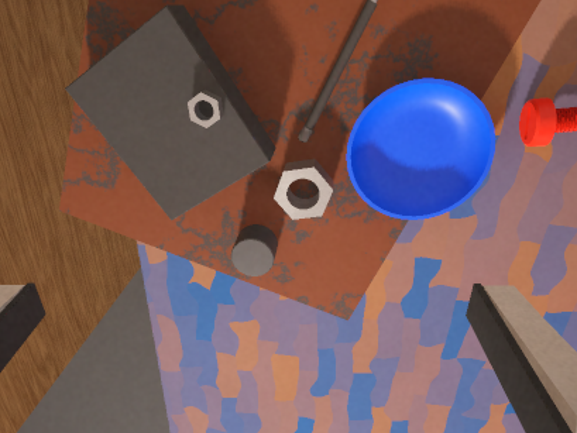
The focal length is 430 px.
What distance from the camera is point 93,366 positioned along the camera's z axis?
1.662 metres

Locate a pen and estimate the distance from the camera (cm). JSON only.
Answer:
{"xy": [342, 61], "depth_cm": 29.2}

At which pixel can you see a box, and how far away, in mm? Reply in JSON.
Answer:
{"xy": [158, 116], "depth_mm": 291}

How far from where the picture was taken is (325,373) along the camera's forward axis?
42.0 cm

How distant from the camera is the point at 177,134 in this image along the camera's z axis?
29.5 cm

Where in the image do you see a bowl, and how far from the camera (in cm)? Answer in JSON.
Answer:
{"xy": [421, 148], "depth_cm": 31.4}

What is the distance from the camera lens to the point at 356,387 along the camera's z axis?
42.4 centimetres

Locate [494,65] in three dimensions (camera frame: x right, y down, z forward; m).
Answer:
(0.135, -0.098, 0.291)

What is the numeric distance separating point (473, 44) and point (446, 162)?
7.8 centimetres

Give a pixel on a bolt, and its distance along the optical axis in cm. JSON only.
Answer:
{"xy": [549, 119], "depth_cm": 27.4}

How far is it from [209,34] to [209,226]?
0.475ft

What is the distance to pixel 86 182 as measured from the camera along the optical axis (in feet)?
1.166

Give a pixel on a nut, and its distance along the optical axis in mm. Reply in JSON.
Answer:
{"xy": [299, 203], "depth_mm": 334}

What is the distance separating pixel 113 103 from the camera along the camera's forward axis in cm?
29.1

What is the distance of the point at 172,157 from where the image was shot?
0.303m

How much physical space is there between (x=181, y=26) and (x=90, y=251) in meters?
0.801

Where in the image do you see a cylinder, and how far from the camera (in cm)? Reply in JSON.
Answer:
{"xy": [254, 250], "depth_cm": 33.7}

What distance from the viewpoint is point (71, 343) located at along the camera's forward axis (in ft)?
2.900

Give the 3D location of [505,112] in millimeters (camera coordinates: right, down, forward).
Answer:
(149, -71, 303)

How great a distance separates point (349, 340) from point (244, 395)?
132 mm
